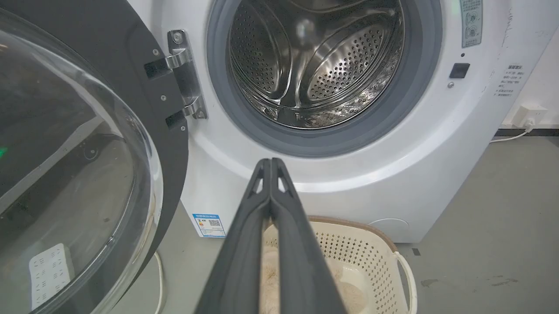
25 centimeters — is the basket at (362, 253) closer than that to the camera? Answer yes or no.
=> No.
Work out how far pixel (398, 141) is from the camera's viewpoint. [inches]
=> 15.9 inches.
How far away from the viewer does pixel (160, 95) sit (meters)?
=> 0.299 meters.
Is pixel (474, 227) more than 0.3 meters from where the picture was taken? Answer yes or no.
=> Yes.
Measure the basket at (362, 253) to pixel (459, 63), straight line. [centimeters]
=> 44.4 centimeters.
